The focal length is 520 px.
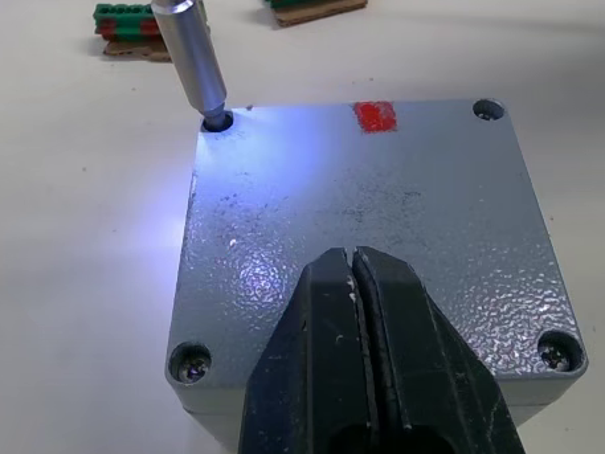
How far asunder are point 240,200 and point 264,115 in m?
0.026

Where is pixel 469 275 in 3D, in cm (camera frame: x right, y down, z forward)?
(3.1, 0.9, 9.9)

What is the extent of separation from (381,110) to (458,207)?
3.3cm

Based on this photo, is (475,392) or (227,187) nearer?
(475,392)

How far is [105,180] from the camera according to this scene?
18.3 cm

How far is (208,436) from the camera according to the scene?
5.12 inches

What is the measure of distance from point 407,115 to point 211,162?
0.157 ft

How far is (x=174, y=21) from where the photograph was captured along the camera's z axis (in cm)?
9.4

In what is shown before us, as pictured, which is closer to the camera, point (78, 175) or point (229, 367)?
point (229, 367)

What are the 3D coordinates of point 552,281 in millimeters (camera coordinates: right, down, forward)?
(47, 10, 100)

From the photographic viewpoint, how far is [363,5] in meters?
0.235

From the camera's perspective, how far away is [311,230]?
0.352 ft

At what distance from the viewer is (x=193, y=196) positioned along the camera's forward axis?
114mm

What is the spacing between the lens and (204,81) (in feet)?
0.360

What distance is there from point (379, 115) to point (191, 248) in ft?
0.181

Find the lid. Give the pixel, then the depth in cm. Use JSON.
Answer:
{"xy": [404, 211], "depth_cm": 11.0}

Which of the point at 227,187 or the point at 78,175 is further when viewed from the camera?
the point at 78,175

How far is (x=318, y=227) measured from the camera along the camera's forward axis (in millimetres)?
108
